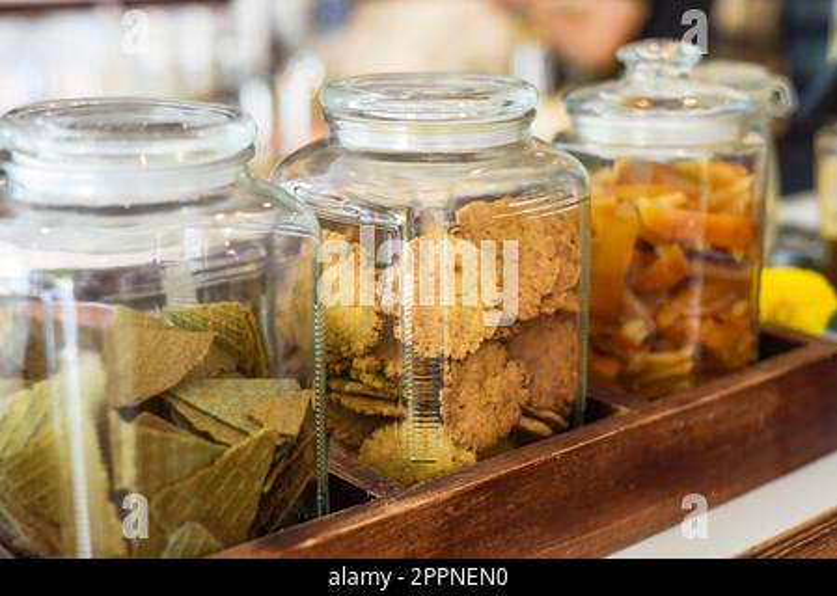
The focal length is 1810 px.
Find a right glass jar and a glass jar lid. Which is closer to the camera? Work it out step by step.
Right glass jar: at (672, 222), depth: about 112.4 cm
Glass jar lid: at (429, 110), depth: about 97.3 cm
Comparison: 97.3 < 112.4
Closer: glass jar lid
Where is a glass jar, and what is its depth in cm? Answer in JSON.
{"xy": [446, 269], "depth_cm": 96.4}
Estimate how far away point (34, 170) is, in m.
0.872
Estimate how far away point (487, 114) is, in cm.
98.3
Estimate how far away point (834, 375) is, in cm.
117.1
